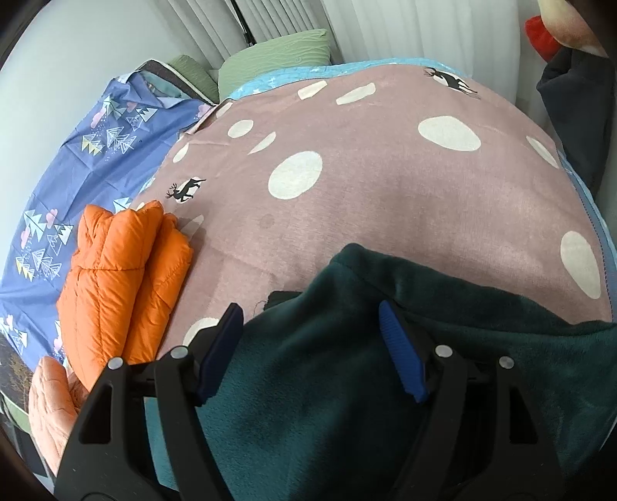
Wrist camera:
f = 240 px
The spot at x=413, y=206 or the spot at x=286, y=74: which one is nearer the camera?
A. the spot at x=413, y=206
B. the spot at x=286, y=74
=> A.
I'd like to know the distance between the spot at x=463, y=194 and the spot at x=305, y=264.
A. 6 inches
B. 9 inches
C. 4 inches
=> A.
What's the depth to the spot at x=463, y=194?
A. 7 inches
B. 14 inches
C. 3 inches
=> A.
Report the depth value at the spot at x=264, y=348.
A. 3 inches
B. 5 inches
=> B.
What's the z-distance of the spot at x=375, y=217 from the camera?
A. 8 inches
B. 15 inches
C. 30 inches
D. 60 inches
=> A.
